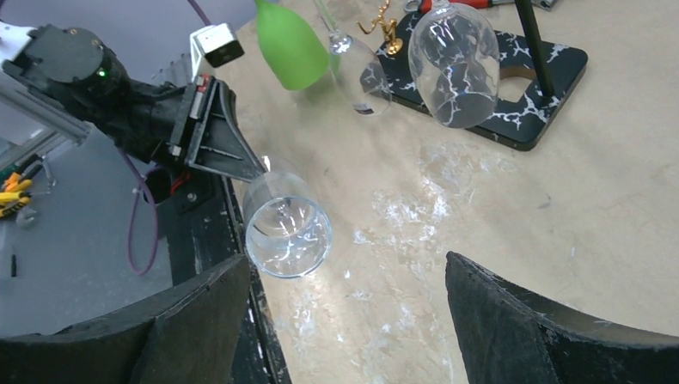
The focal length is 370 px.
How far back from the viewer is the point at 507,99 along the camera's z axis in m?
0.450

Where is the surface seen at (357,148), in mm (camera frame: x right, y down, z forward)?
(26, -60, 513)

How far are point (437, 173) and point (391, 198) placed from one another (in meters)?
0.063

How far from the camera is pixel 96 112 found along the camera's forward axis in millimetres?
402

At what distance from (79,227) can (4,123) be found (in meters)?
0.551

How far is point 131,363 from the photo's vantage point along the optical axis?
0.222ft

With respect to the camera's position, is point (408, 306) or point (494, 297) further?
point (408, 306)

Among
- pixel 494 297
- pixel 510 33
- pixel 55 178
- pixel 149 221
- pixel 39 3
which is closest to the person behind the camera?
pixel 494 297

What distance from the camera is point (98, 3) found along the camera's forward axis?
691mm

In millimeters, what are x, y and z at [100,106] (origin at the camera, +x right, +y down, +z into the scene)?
(-244, -88, 387)

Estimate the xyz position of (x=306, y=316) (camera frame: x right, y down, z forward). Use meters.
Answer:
(-0.039, 0.147, 0.438)

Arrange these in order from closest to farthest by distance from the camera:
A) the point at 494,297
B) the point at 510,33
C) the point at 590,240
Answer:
the point at 494,297
the point at 590,240
the point at 510,33

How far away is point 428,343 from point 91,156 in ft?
2.504

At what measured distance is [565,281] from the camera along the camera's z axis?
1.131 ft

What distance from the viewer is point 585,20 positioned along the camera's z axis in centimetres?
45.7

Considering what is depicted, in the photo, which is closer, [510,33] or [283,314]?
[283,314]

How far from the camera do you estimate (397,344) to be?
1.256ft

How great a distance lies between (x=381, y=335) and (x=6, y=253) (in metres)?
0.793

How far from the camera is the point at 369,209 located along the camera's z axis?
1.527ft

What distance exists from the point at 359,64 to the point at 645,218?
32.2 centimetres

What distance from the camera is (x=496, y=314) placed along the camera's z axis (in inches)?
3.64

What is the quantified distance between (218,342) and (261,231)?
0.562 ft

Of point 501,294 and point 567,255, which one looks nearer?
point 501,294
